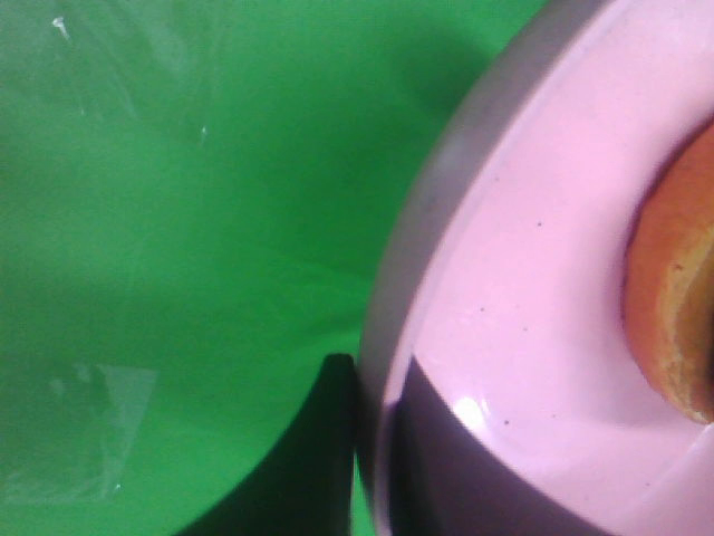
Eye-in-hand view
How far away does pixel 114,299 sit from the point where this was shot?
A: 19.2 cm
B: 33.0 cm
C: 11.2 cm
D: 6.5 cm
A: 19.2 cm
Which is the closer of the two, pixel 134,372 or pixel 124,74?
A: pixel 134,372
B: pixel 124,74
B: pixel 124,74
what depth is pixel 235,389 at
A: 46.7 cm
B: 33.4 cm
C: 23.8 cm
D: 17.0 cm
C: 23.8 cm
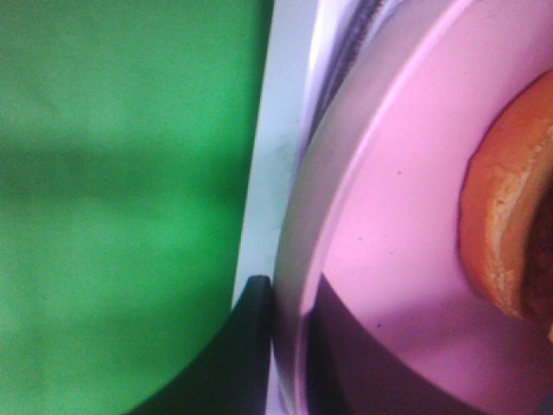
How far away does pixel 76,73 sit from the point where this was shot?
A: 21.1 cm
B: 13.8 cm
B: 13.8 cm
Which is the closer of the two, pixel 4,116 or pixel 248,99?
A: pixel 248,99
B: pixel 4,116
B: pixel 4,116
what depth is pixel 367,352 at
A: 4.7 cm
B: 7.8 cm
B: 7.8 cm
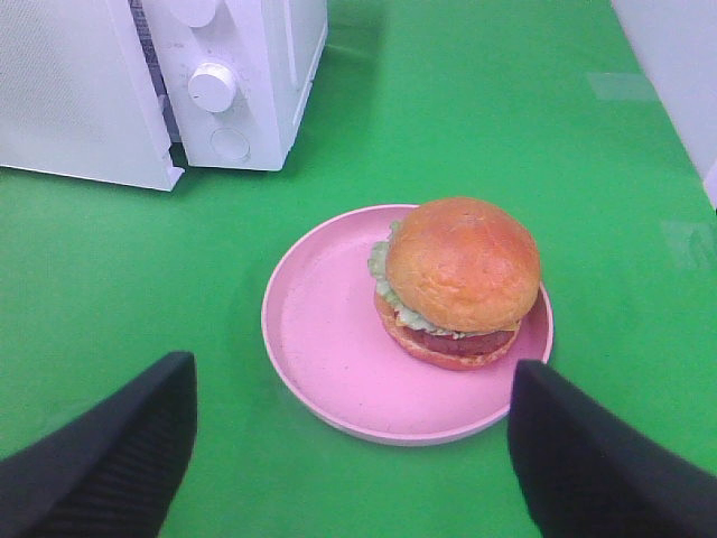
How far away does pixel 96,183 sit from the point where this was shot?
A: 14.5 cm
B: 54.7 cm
C: 28.1 cm
B: 54.7 cm
Which is the closer of the two, pixel 152,487 or pixel 416,511?
A: pixel 152,487
B: pixel 416,511
A: pixel 152,487
what depth is pixel 640,262 at
A: 16.4 cm
B: 47.7 cm
C: 27.9 cm
D: 81.3 cm
B: 47.7 cm
